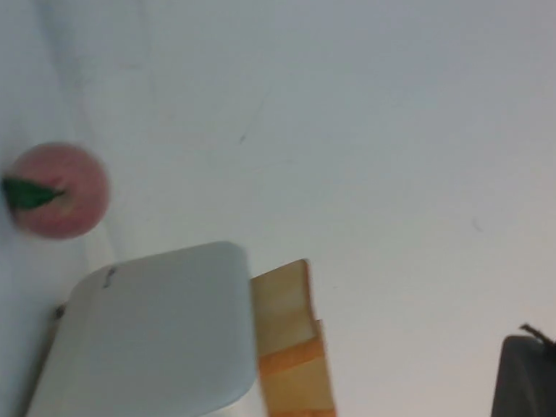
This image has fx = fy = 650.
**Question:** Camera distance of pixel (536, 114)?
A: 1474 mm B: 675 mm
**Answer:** B: 675 mm

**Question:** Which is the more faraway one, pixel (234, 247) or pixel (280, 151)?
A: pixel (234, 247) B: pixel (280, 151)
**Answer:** B: pixel (280, 151)

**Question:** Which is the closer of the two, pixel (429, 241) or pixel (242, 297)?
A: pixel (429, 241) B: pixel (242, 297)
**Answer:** B: pixel (242, 297)

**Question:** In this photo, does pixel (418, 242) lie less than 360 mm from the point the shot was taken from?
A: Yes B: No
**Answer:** B: No

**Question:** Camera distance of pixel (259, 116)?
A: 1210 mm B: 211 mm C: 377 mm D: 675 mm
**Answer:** D: 675 mm

